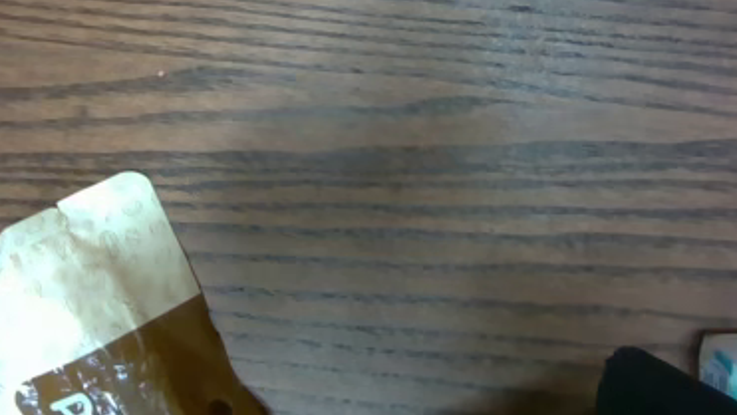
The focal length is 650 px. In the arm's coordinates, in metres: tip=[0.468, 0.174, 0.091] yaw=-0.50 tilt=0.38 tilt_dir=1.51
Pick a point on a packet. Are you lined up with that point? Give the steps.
Packet: at (104, 414)
Where the gripper would land: (346, 235)
Offset right in the picture ~ -0.067 m
Offset up in the picture ~ -0.050 m
Picture right, in the arm's axes = (cos(yaw), sin(yaw)) = (cos(-0.50), sin(-0.50)) = (0.878, -0.479)
Picture up, in the arm's axes = (-sin(yaw), cos(yaw)) = (0.479, 0.878)
Move = offset right * picture right + offset up * picture up = -0.067 * (0.878, -0.479) + (-0.050) * (0.479, 0.878) = (-0.083, -0.012) m
Target = tip + move = (0.468, 0.174) + (-0.083, -0.012) = (0.385, 0.162) m
Distance to move = sqrt((-0.083)**2 + (-0.012)**2) = 0.084 m
Lined up (within 0.02 m)? 0.084 >= 0.02, so no
